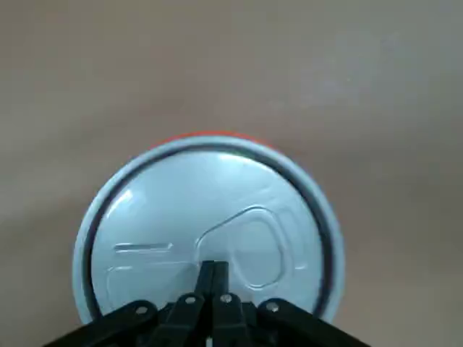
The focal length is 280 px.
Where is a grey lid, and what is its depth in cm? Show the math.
Position in the image: (201, 198)
Edges: (80, 229), (337, 227)
Size in pixels = √((337 − 80)² + (229 − 227)²) = 257 px
Real size ≈ 15.3 cm
Depth = focal length × real size / size in pixels = 280 × 15.3 / 257 = 16.7 cm
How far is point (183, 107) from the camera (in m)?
0.370
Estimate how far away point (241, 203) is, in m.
0.165
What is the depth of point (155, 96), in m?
0.368
